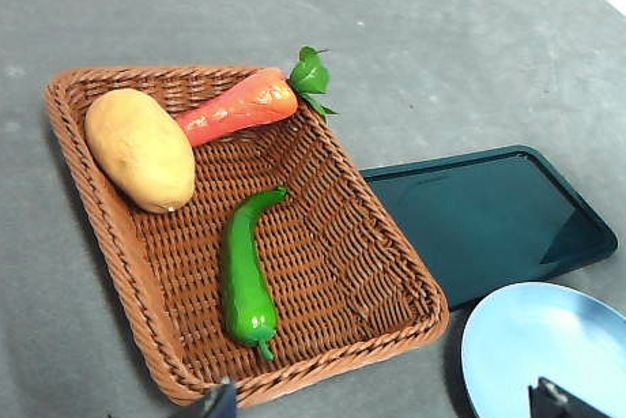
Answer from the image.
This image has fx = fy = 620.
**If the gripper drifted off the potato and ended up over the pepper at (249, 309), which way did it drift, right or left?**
Right.

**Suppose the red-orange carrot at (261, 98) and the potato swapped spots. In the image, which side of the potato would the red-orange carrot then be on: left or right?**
Left.

